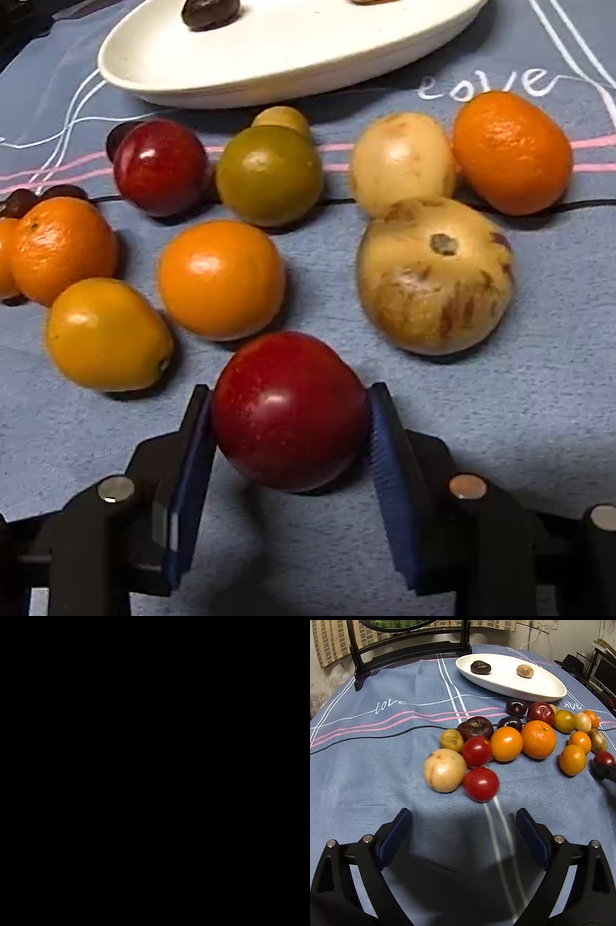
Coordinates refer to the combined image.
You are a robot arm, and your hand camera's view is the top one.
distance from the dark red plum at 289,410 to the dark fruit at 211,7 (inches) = 11.7
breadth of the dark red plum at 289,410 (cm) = 3.5
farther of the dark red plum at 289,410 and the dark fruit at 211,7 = dark fruit
